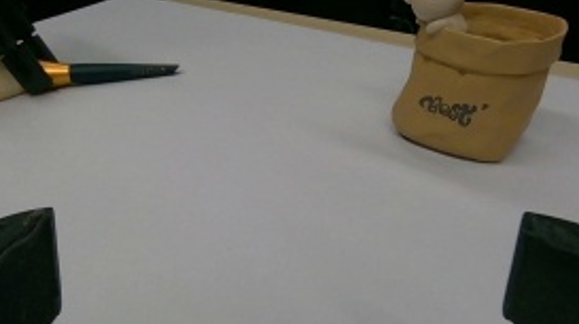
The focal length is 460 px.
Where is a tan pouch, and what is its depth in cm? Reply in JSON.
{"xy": [478, 83], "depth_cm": 25.7}
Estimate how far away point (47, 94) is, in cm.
41.7
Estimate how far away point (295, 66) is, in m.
0.426
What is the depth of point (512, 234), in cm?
23.1
